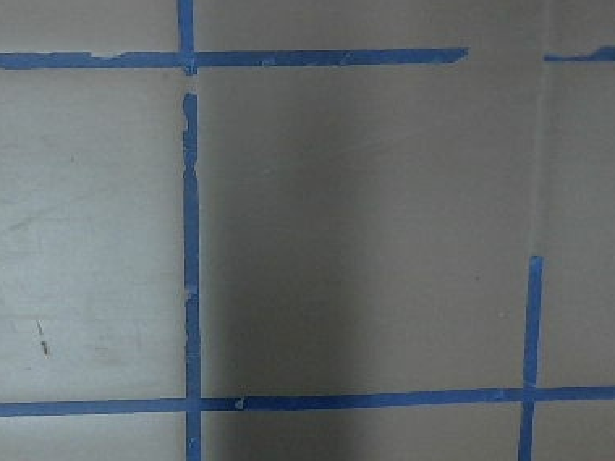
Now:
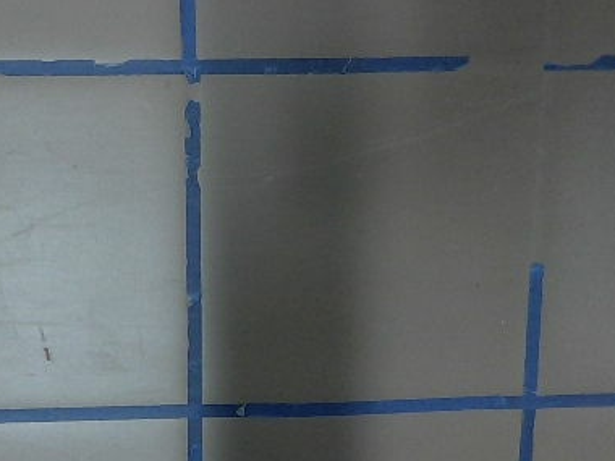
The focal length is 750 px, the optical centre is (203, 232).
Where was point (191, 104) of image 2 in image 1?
[189, 97]
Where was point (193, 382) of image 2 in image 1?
[191, 375]
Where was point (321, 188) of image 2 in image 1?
[319, 181]
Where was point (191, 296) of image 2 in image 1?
[189, 290]
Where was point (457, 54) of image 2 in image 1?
[455, 45]
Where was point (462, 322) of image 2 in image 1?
[461, 315]
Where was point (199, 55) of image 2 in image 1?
[197, 48]
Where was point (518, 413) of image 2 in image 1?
[517, 405]
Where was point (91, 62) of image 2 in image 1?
[88, 54]
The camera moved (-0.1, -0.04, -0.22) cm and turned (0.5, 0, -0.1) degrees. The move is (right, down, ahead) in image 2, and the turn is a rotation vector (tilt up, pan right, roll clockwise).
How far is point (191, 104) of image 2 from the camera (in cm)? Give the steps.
Match in image 1: (189, 97)
Lens distortion: small
With the camera's turn undone = (189, 97) rotated by (-0.5, 0, 0.1) degrees = (189, 104)
Shift in x = 189 - 191 = -2 px, too small to triangulate
Depth: about 50.1 cm
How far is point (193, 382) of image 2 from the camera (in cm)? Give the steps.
Match in image 1: (191, 375)
Lens distortion: small
With the camera's turn undone = (191, 375) rotated by (-0.5, 0, 0.1) degrees = (191, 382)
Shift in x = 191 - 193 = -2 px, too small to triangulate
Depth: about 53.2 cm
